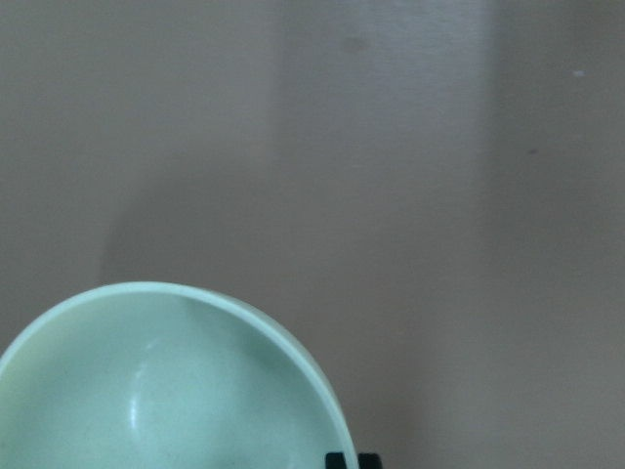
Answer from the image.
depth at the point at (606, 329): 8.3 inches
depth at the point at (284, 270): 9.1 inches
depth at the point at (477, 252): 8.6 inches
depth at the point at (118, 209): 9.5 inches
depth at the point at (335, 339): 8.9 inches
depth at the point at (566, 164): 8.4 inches
